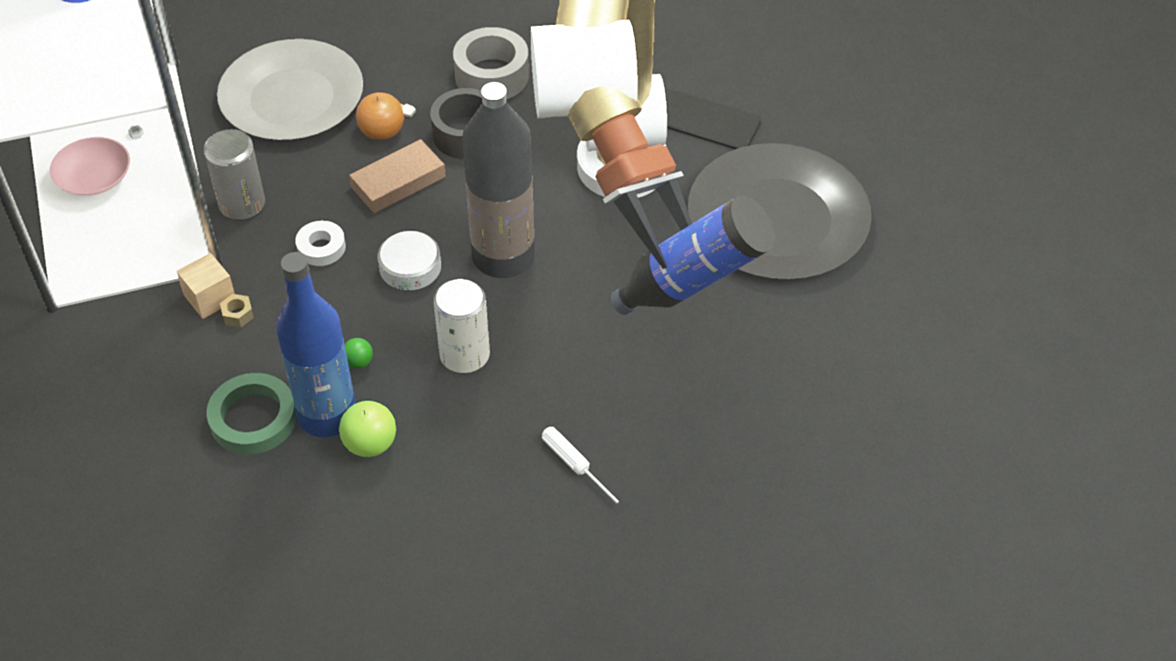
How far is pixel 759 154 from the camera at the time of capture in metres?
2.322

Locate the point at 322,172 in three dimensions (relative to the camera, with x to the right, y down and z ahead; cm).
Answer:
(-38.7, -23.1, 231.9)

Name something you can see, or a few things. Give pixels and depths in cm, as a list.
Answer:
- can (461, 325): 201.1 cm

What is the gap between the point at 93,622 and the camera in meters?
1.869

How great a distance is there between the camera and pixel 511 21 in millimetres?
2524

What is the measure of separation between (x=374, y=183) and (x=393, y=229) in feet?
0.251

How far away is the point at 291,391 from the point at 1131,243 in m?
1.181

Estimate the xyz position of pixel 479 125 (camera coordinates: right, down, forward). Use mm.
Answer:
(-137, -259, 2003)

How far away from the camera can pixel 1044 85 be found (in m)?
2.438

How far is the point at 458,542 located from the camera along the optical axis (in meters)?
1.938

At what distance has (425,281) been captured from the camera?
2173mm

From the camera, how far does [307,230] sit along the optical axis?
7.295ft

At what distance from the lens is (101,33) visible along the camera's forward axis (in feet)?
6.657

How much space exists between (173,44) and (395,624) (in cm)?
104.0

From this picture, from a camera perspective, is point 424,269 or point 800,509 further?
point 424,269

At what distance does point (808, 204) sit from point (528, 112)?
1.467 ft

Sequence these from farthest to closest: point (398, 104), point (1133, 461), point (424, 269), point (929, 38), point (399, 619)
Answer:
point (929, 38)
point (398, 104)
point (424, 269)
point (1133, 461)
point (399, 619)

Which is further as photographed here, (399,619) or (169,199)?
(169,199)
